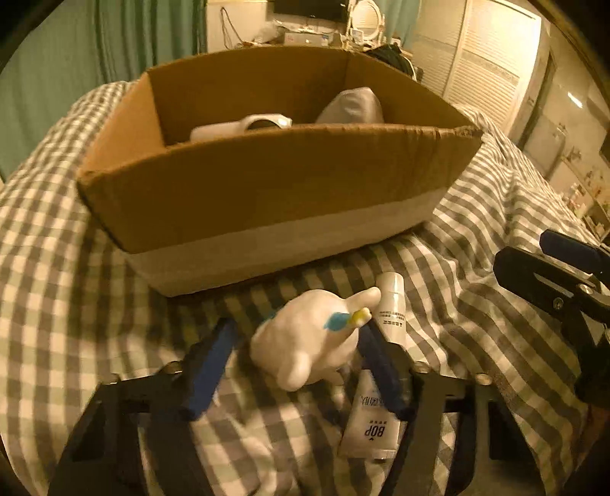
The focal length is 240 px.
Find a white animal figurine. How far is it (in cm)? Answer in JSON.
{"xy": [301, 345], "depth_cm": 8.7}
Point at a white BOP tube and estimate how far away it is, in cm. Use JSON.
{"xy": [371, 433], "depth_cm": 9.8}
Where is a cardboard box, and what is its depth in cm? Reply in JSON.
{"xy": [225, 210], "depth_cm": 8.2}
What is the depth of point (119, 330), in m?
0.096
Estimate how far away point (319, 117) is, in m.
0.191
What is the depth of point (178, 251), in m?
0.090
